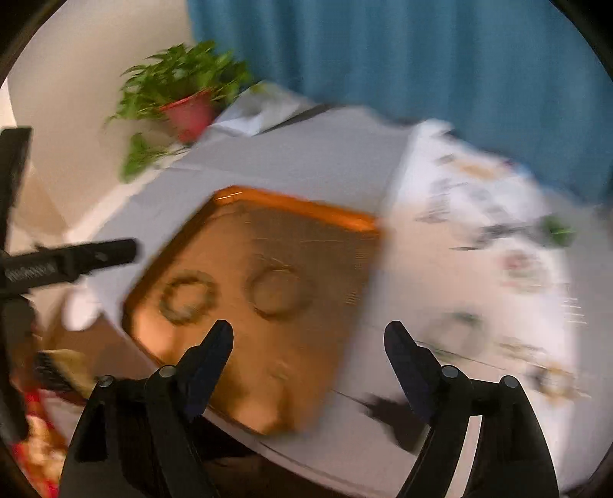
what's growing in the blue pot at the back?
the pot's red, with a leafy green plant

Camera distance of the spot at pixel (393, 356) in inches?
3.7 inches

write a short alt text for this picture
a gripper hovers over a table with a brown tray holding ring-shaped items and more small items scattered on a white surface beside it.

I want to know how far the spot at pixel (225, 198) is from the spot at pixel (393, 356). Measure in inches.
12.1 inches

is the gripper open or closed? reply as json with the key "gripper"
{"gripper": "open"}

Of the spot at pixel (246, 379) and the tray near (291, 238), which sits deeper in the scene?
the tray near (291, 238)

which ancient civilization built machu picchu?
the inca built machu picchu in the 15th century.

